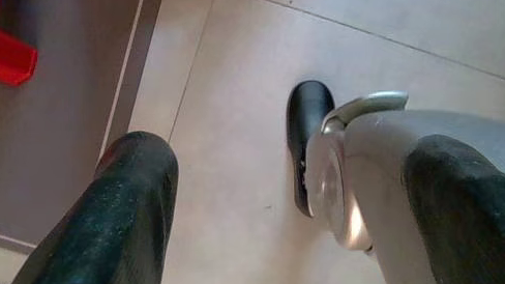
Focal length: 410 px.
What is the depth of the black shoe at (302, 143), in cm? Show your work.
Actual size ~ 16.0 cm
Edges: (294, 185), (316, 81)
Size in the image = sqrt((316 - 294)**2 + (185 - 81)**2) = 106 px
Depth = focal length * actual size / size in the image = 410 * 16.0 / 106 = 61.9 cm
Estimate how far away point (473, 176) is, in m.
0.075
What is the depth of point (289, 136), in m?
0.615
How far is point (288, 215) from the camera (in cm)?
63.8
